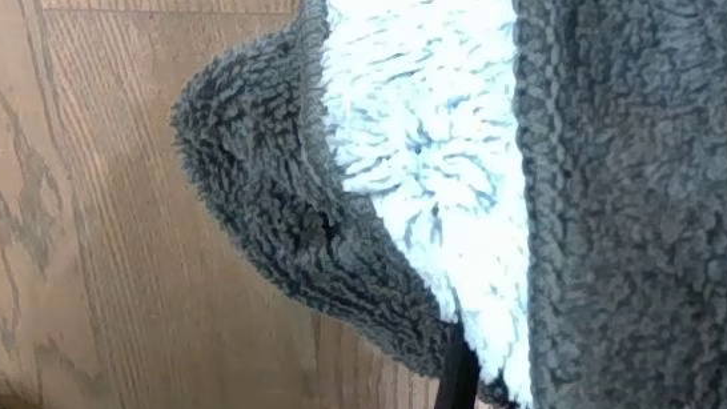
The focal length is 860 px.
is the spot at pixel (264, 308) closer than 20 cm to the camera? No.
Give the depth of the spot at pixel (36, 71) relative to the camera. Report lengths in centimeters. 47.6 cm.
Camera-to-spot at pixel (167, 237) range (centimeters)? 49.5 cm.
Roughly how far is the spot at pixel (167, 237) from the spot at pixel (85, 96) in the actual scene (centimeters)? 8.4 cm.
